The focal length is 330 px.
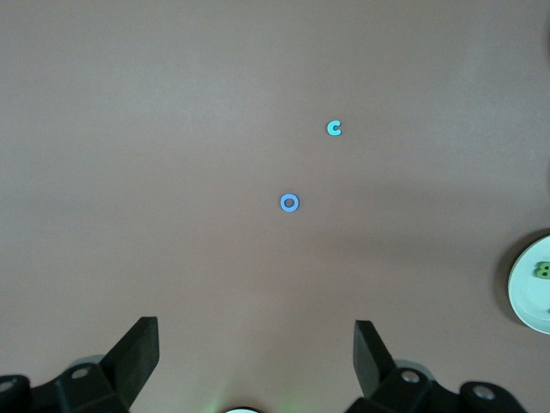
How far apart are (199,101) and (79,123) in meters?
0.229

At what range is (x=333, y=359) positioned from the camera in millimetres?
667

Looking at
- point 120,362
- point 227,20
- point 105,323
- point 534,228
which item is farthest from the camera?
point 105,323

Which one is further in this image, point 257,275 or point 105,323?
point 105,323

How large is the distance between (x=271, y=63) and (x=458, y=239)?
45.4 cm

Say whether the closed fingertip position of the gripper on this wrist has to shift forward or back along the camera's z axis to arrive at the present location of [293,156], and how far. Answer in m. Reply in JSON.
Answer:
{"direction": "forward", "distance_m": 0.425}

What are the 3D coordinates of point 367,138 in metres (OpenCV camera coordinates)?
(0.155, -0.124, 0.575)

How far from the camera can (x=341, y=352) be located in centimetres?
66.3

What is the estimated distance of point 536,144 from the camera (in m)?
0.558

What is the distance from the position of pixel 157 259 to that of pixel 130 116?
0.888 feet

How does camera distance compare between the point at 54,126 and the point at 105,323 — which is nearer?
the point at 54,126

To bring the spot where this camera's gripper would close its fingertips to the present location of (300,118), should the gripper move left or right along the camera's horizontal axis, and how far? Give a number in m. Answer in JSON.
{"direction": "right", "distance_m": 0.049}

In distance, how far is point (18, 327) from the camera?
0.702 metres

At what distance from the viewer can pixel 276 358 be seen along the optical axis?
2.217 ft

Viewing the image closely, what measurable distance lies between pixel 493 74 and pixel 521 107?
0.072 metres

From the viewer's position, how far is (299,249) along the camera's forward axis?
62.4 centimetres

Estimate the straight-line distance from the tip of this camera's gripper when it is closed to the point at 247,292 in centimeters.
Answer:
49.7

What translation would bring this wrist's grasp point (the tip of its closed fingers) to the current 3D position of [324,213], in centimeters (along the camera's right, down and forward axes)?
(9.5, -5.6, 44.3)

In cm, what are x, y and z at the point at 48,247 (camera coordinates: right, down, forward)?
(-45.7, 7.4, 65.8)

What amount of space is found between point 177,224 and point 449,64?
1.795 ft

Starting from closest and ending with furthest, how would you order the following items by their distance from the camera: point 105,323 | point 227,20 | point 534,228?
point 227,20 < point 534,228 < point 105,323

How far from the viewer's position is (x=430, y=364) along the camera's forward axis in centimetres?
65.6

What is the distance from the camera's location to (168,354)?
69.2 centimetres

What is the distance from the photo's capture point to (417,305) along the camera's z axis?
0.632 metres

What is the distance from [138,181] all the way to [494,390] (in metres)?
0.622

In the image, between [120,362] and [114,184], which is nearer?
[120,362]

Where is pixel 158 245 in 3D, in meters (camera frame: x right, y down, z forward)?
(-0.230, 0.068, 0.642)
